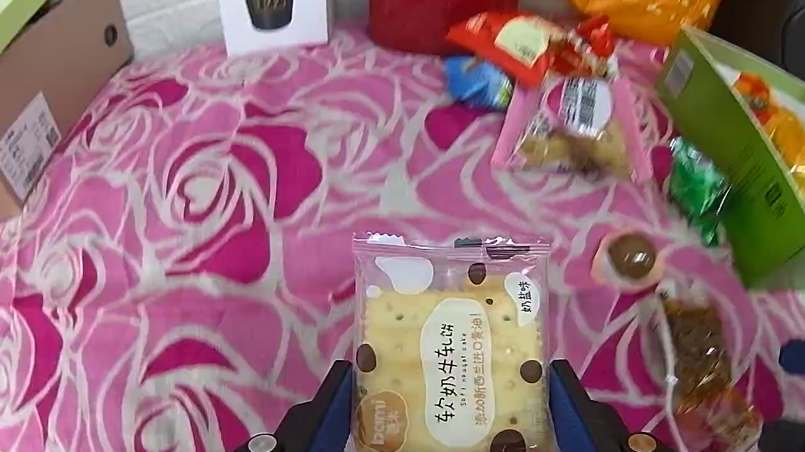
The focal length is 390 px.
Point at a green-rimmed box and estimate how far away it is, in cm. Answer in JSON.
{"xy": [779, 247], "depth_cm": 16.8}
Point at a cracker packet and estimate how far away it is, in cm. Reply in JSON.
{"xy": [451, 425], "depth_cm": 10.2}
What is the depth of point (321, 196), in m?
0.189
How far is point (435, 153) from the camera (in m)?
0.213
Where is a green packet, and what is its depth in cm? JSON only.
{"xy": [698, 188], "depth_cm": 19.5}
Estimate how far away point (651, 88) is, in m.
0.293
